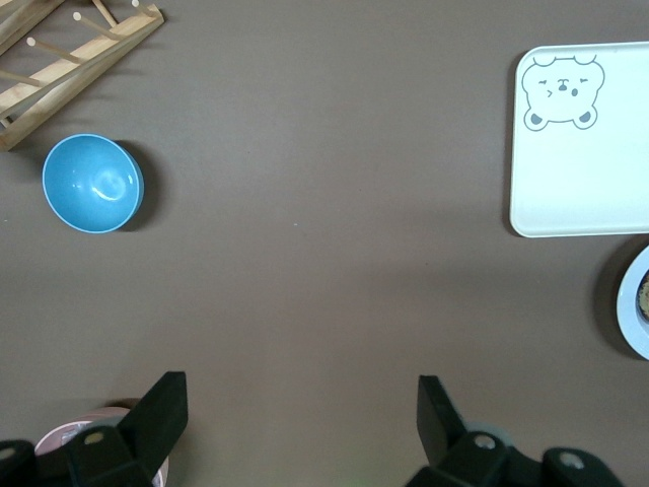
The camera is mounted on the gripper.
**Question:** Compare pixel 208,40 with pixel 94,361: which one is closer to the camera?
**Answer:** Pixel 208,40.

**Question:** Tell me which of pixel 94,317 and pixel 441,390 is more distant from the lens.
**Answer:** Pixel 94,317.

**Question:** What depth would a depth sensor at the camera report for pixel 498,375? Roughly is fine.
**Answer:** 0.63 meters.

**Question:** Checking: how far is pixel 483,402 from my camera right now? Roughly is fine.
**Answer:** 0.64 meters.

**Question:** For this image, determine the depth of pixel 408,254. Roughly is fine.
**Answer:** 0.60 meters.

